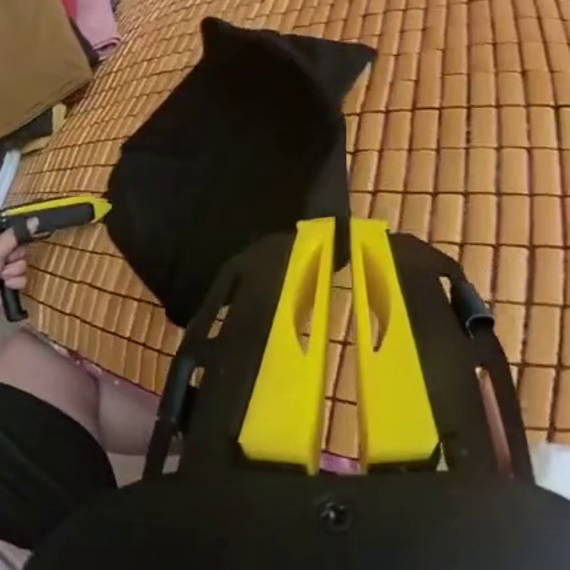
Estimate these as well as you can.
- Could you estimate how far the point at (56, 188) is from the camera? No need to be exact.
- around 52 cm
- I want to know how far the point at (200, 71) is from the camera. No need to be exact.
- around 41 cm
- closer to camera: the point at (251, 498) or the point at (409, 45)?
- the point at (251, 498)
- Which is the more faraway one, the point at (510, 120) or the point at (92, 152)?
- the point at (92, 152)
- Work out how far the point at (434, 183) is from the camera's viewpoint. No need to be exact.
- around 26 cm
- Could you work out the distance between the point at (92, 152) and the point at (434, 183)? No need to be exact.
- around 47 cm
